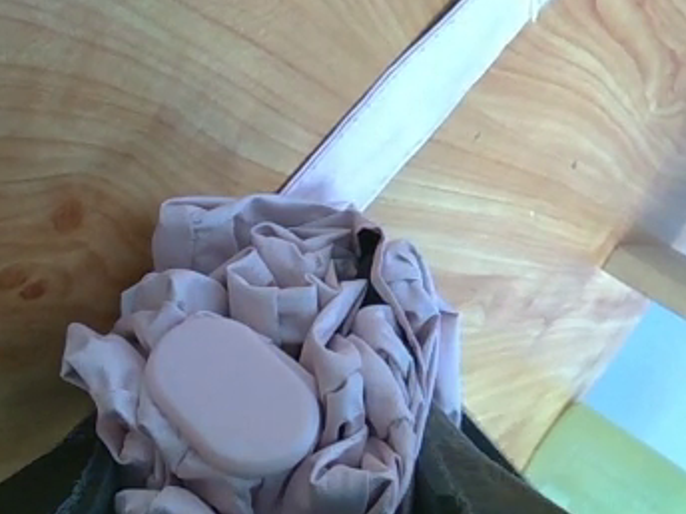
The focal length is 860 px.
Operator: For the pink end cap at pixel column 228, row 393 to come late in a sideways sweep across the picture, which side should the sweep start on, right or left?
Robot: right
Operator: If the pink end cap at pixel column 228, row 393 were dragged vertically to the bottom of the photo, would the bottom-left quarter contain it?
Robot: yes
